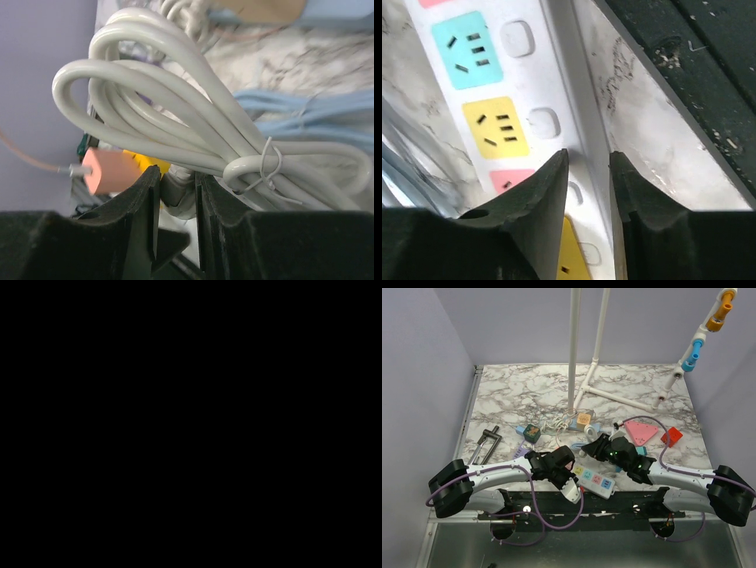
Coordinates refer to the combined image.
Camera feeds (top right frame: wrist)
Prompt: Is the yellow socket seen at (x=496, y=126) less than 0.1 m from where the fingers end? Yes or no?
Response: yes

